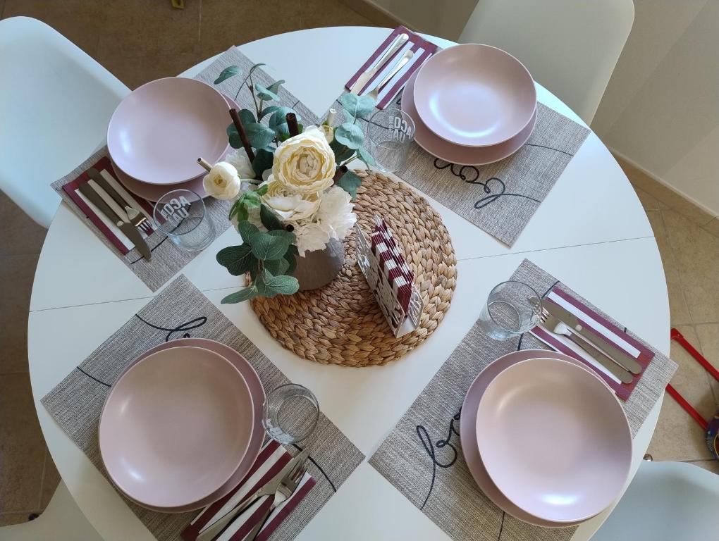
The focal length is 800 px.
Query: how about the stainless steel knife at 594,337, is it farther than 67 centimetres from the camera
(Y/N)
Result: Y
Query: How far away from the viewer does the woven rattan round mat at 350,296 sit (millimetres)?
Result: 1405 millimetres
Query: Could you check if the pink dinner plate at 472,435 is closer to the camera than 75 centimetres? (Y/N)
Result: N
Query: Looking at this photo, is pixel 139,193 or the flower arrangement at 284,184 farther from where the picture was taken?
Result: pixel 139,193
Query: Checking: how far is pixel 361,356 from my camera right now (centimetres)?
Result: 137.0 centimetres
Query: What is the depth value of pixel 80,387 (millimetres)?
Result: 1356 millimetres
